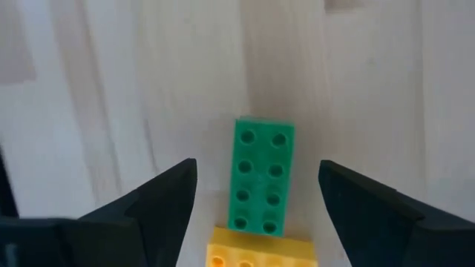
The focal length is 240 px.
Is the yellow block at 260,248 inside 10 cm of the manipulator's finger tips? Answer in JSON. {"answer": true}
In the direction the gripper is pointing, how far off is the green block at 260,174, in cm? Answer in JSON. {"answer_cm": 1.5}
